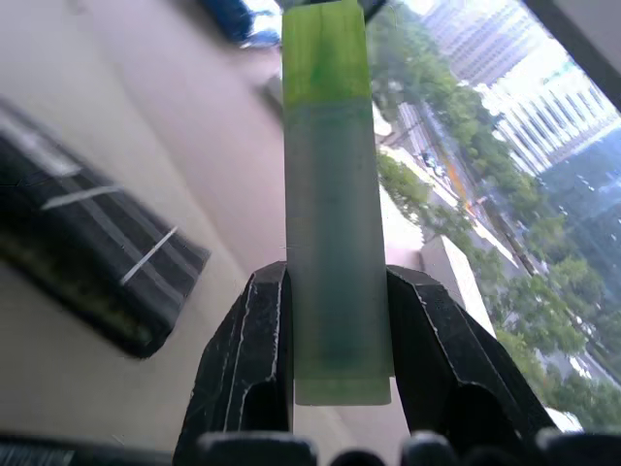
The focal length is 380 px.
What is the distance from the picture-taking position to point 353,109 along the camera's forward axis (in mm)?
97

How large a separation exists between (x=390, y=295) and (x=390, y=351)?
1.3 cm

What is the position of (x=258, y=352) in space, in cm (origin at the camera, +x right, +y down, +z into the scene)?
(-0.7, 1.9, 6.1)

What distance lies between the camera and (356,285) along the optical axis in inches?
3.47

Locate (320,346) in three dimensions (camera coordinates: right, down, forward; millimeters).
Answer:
(3, 26, 87)

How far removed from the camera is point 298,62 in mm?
100

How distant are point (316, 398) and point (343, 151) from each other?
0.192ft

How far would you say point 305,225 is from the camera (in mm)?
93

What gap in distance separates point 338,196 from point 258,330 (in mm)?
41

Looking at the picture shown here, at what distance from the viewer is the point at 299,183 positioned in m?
0.096

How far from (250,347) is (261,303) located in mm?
13

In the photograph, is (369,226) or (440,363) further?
(369,226)

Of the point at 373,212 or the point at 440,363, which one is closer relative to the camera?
the point at 440,363

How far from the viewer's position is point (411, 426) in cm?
7.4

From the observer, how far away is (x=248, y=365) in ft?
0.197

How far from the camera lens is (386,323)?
0.087 metres

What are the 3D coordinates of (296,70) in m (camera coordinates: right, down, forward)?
(-0.002, -0.042, 0.100)

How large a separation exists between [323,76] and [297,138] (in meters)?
0.018

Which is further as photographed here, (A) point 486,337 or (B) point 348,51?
(B) point 348,51

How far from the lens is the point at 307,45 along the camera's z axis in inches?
3.97

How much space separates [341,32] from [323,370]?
85 mm
